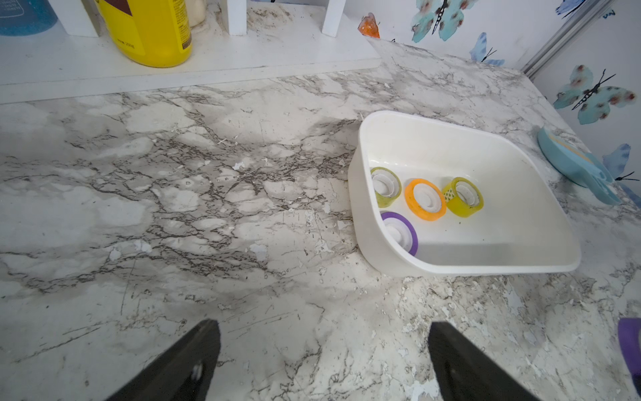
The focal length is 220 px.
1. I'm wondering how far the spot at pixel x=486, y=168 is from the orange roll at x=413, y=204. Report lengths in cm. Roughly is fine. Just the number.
13
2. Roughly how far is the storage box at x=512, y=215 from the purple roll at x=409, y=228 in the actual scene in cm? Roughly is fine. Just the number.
15
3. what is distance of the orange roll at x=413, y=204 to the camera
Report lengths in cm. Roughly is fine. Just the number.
26
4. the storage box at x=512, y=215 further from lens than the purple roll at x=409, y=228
Yes
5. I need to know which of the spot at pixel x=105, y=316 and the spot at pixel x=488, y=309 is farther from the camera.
spot at pixel x=488, y=309
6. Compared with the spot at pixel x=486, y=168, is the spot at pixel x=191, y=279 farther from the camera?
No
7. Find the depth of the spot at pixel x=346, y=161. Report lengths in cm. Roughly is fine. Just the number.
28
